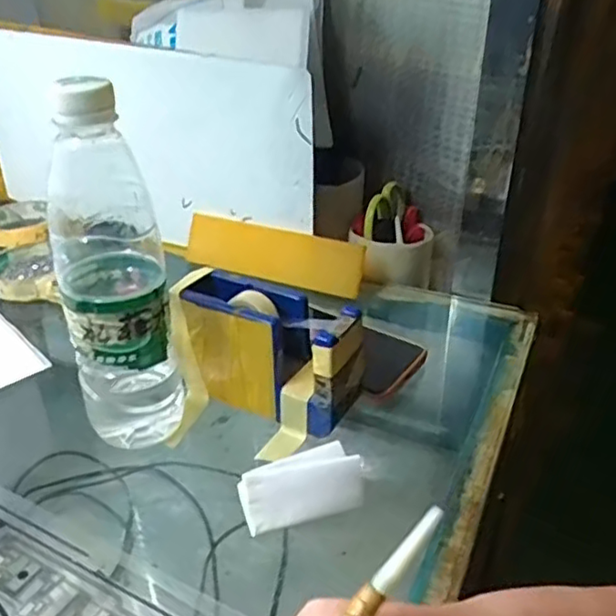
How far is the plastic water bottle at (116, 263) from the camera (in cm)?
38.4
